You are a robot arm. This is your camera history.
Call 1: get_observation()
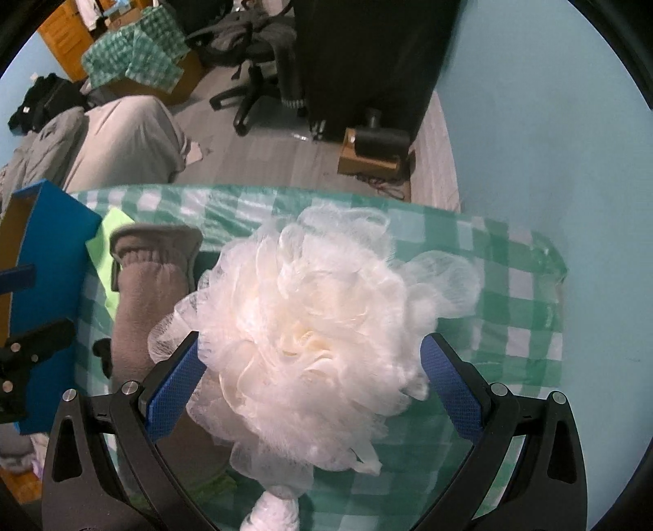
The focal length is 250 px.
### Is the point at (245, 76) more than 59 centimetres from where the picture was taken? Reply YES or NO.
YES

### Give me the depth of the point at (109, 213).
about 22.3 centimetres

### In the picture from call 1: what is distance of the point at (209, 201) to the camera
about 25.1 centimetres

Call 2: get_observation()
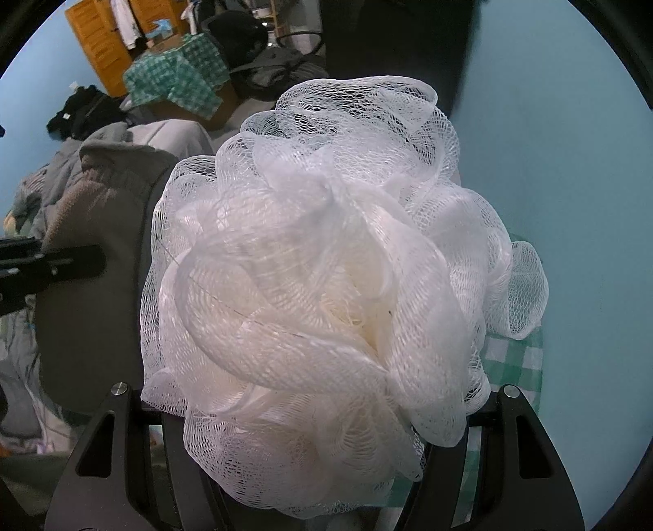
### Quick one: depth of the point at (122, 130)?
about 82.8 centimetres

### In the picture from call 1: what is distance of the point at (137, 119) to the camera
about 68.1 centimetres

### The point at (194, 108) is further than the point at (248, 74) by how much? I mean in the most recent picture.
about 31.5 centimetres

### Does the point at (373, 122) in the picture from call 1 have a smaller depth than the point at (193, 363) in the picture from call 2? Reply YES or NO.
NO

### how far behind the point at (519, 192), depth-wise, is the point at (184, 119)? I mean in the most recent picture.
about 100.8 centimetres

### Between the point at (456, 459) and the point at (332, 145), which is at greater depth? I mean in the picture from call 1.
the point at (332, 145)

